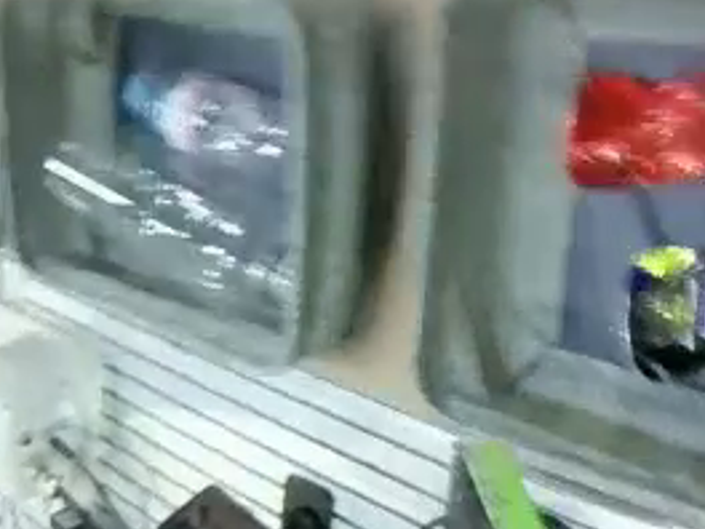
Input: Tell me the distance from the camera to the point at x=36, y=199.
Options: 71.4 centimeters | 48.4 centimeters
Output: 71.4 centimeters
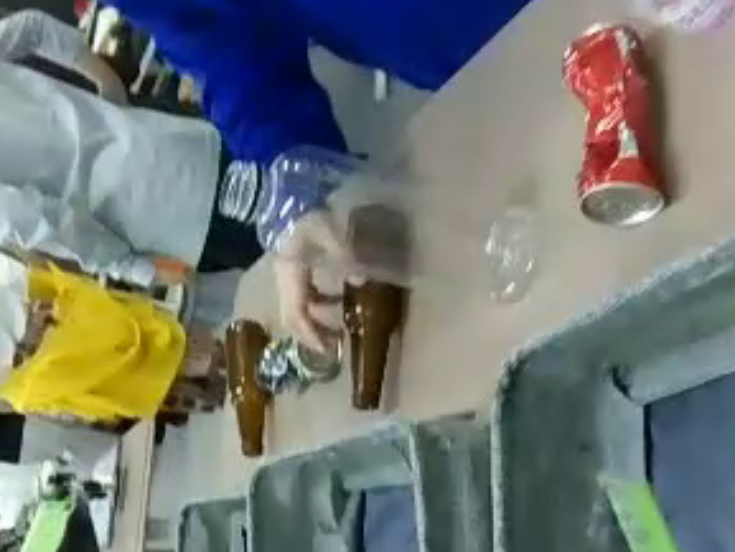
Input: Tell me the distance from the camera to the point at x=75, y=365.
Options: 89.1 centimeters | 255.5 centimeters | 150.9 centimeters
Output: 255.5 centimeters
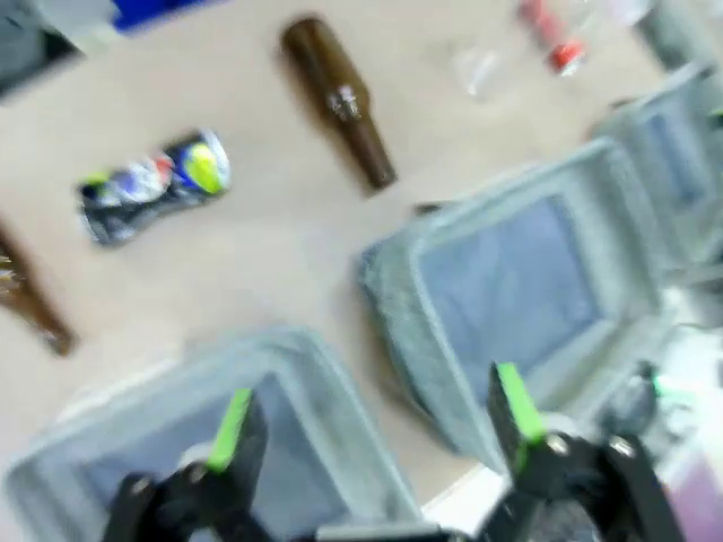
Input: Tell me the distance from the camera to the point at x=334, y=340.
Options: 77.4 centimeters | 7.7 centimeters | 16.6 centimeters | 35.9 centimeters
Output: 35.9 centimeters
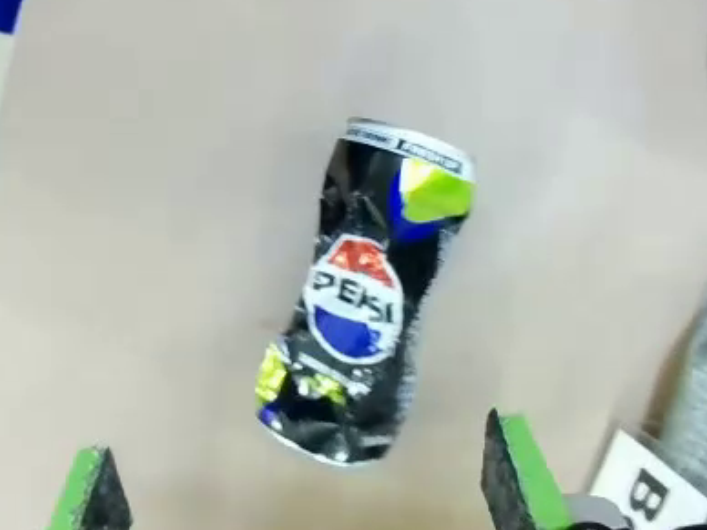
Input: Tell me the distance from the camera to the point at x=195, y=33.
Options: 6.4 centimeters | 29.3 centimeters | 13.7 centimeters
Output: 29.3 centimeters
